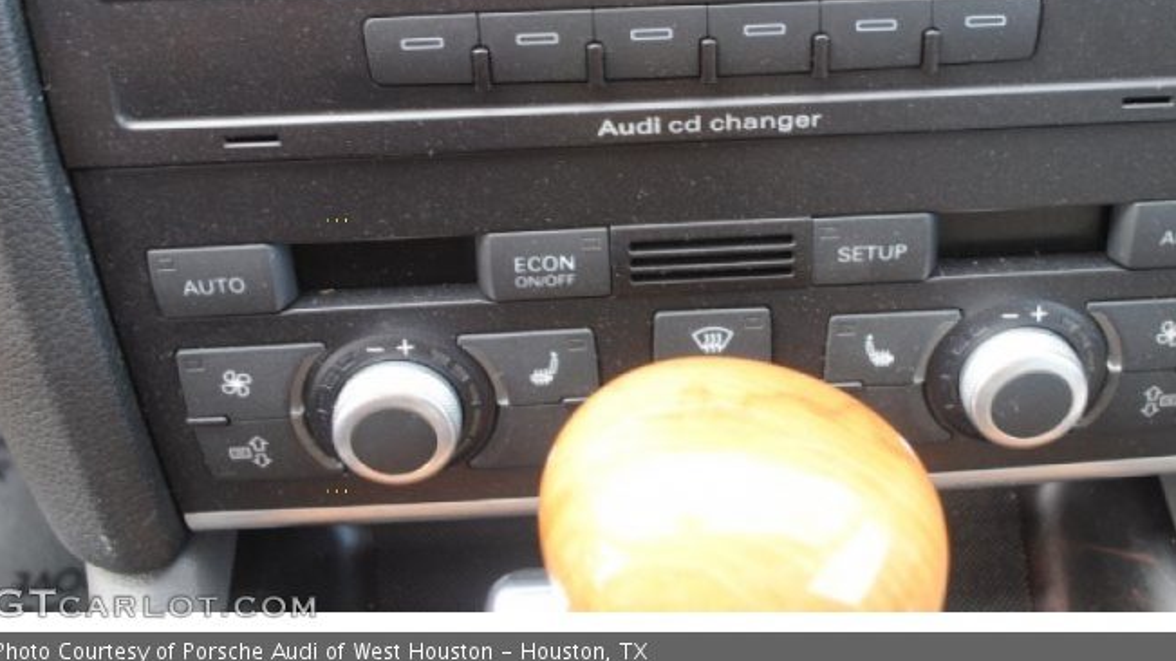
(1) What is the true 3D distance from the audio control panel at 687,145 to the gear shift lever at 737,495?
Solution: Best guess: 8.2 cm.
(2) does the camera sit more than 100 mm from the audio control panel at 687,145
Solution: yep
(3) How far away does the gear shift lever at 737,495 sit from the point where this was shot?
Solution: Approximately 21.9 cm.
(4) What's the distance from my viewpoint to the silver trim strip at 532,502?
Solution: It's 32.2 cm away.
